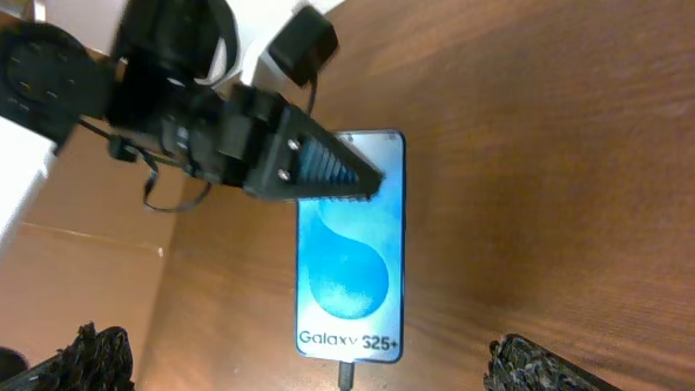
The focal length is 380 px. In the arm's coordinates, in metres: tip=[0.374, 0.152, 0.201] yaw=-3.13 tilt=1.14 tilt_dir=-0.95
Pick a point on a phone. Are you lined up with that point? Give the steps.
Phone: at (350, 229)
Where the gripper would land, going straight down: (606, 365)
Offset right in the picture: about -0.098 m
Offset up in the picture: about 0.087 m
Picture right, in the arm's axes = (cos(yaw), sin(yaw)) = (cos(-3.13), sin(-3.13)) = (-1.000, -0.012)
Picture up, in the arm's axes = (-sin(yaw), cos(yaw)) = (0.012, -1.000)
Move = offset right * picture right + offset up * picture up = -0.098 * (-1.000, -0.012) + 0.087 * (0.012, -1.000) = (0.099, -0.086) m
Target = tip + move = (0.374, 0.152) + (0.099, -0.086) = (0.473, 0.066) m
Length of the move = sqrt(0.099^2 + (-0.086)^2) = 0.131 m
Lined up (within 0.02 m)? 0.131 >= 0.02, so no
